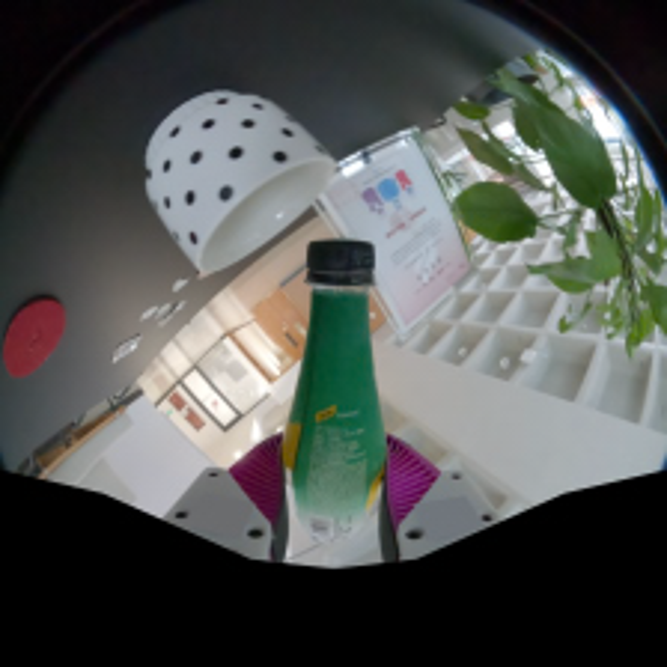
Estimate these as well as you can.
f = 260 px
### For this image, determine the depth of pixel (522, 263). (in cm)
around 498.8 centimetres

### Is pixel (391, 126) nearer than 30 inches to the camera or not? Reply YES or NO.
YES

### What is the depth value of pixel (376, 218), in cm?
around 38.0 centimetres

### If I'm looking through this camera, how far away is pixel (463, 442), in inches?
around 102.4 inches

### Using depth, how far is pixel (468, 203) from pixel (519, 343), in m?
around 3.902 metres

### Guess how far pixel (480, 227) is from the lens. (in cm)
around 56.7 centimetres

